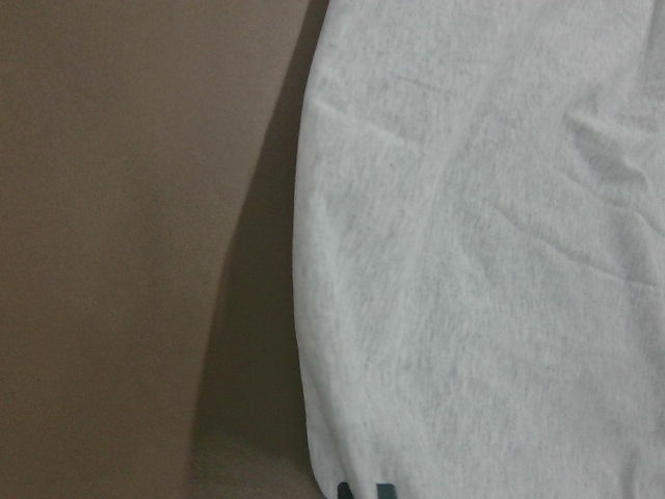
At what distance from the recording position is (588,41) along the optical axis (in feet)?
0.927

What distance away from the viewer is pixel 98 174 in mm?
146

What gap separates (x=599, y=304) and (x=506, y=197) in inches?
3.66

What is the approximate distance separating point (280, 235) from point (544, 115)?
0.556 feet

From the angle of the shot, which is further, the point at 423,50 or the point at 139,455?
the point at 423,50

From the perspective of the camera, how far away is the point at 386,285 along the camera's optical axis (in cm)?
19.4

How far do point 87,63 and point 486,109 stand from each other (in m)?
0.174

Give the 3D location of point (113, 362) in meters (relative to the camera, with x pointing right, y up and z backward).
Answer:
(-0.066, -0.033, -0.145)

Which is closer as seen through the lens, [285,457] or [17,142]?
[17,142]

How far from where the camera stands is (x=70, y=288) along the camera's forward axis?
0.140m

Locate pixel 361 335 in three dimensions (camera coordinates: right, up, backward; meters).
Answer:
(0.011, -0.032, -0.184)

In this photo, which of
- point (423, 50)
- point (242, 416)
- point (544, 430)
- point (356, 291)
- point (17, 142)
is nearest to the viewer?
point (17, 142)

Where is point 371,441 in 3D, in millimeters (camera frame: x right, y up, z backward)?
(13, -66, -169)

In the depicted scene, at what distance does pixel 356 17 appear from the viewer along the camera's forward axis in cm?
19.8

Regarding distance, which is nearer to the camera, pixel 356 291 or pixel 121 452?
pixel 121 452

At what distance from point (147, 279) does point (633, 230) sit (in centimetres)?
28.3

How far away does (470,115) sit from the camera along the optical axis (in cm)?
22.9

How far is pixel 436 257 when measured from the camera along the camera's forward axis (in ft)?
0.700

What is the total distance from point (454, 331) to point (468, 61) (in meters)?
0.127

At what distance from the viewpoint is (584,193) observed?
10.73 inches

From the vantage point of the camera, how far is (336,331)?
170 millimetres

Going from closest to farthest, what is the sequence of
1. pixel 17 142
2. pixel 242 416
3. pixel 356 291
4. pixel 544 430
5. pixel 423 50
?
pixel 17 142 < pixel 242 416 < pixel 356 291 < pixel 423 50 < pixel 544 430

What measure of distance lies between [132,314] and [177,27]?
0.095m
